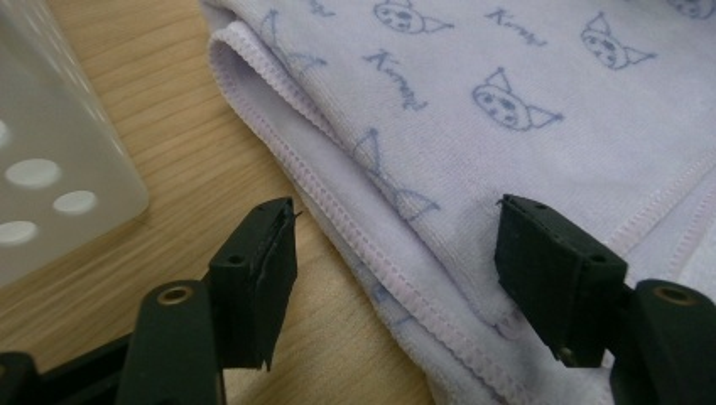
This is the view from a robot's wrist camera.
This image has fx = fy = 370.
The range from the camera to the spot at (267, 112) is 11 centimeters.
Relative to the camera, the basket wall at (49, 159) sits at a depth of 8 centimeters.
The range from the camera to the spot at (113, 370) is 6 centimeters.
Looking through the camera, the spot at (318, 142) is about 10 centimeters away.
